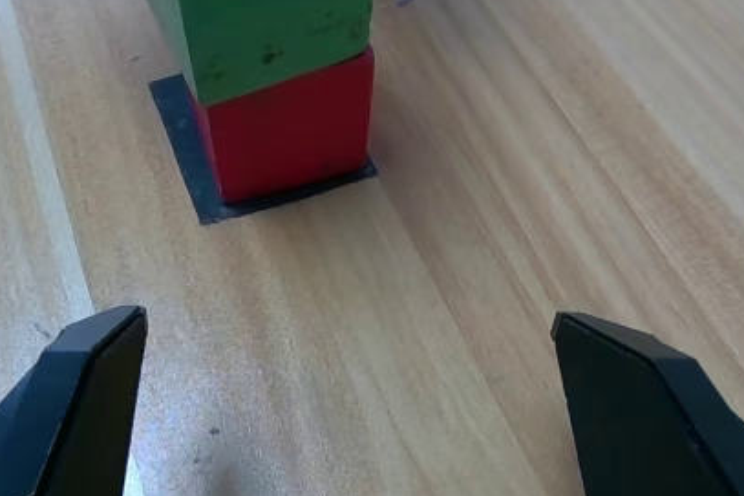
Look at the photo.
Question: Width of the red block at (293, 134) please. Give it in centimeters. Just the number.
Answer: 4.1

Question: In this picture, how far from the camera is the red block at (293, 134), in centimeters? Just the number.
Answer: 17.7

